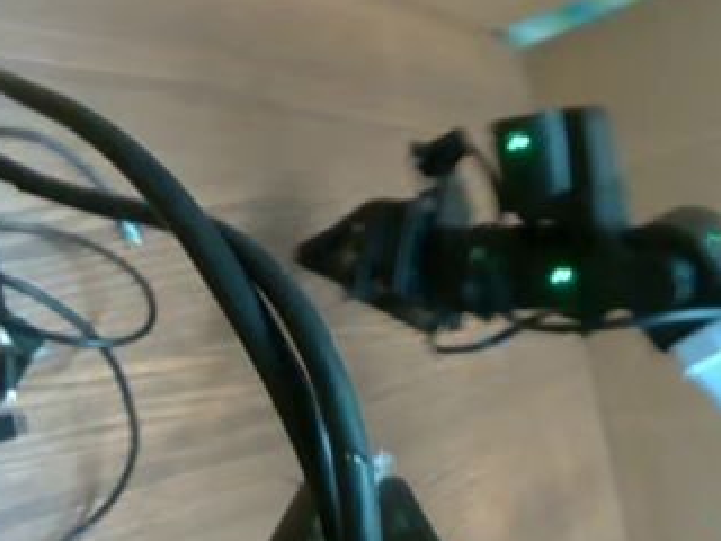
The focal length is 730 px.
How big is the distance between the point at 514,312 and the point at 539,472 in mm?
508

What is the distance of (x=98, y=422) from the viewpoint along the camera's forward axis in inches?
19.08

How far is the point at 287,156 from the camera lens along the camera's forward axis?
2.212ft

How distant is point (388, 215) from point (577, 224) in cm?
12.7

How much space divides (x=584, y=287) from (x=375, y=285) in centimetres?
13.5

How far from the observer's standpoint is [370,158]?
30.40 inches

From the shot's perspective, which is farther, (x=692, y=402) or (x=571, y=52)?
(x=571, y=52)

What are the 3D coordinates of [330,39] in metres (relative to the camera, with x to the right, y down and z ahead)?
(-0.032, -0.242, 0.758)

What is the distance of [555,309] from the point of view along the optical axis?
44.8 cm

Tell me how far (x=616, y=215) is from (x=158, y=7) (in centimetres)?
39.8

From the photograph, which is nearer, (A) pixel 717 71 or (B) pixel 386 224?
(B) pixel 386 224

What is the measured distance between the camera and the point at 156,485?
1.665ft

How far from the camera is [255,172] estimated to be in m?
0.640

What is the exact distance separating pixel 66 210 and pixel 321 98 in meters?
0.312

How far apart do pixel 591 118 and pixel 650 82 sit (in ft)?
2.157

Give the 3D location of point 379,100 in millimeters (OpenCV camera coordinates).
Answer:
(21, -188, 804)

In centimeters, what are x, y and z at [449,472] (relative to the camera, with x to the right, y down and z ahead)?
(9.2, 20.9, 76.7)

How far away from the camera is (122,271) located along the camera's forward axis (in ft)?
1.709

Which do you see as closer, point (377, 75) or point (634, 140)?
point (377, 75)

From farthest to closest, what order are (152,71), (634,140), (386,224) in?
1. (634,140)
2. (152,71)
3. (386,224)

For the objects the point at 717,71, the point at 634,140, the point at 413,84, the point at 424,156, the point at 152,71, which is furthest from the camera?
the point at 634,140

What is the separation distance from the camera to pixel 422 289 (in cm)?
49.0

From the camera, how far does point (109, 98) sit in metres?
0.539
